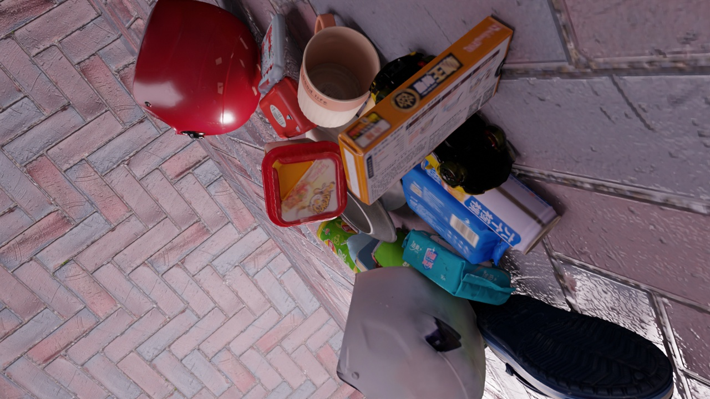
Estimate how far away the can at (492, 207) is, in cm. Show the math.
Opposite edges: (427, 155), (536, 246)
Physical size ≈ 13.8 cm
Size in pixels = √((536 - 427)² + (246 - 155)²) = 142 px
Focal length ≈ 510 px
Depth = focal length × physical size / size in pixels = 510 × 13.8 / 142 = 49.6 cm
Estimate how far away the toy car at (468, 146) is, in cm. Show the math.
Opposite edges: (388, 62), (501, 184)
Physical size ≈ 15.4 cm
Size in pixels = √((501 - 388)² + (184 - 62)²) = 166 px
Depth = focal length × physical size / size in pixels = 510 × 15.4 / 166 = 47.3 cm
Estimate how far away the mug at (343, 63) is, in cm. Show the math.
Opposite edges: (355, 29), (317, 126)
Physical size ≈ 11.9 cm
Size in pixels = √((355 - 317)² + (126 - 29)²) = 104 px
Depth = focal length × physical size / size in pixels = 510 × 11.9 / 104 = 58.4 cm
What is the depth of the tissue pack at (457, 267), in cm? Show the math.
Opposite edges: (402, 245), (509, 297)
Physical size ≈ 15.3 cm
Size in pixels = √((509 - 402)² + (297 - 245)²) = 119 px
Depth = focal length × physical size / size in pixels = 510 × 15.3 / 119 = 65.6 cm
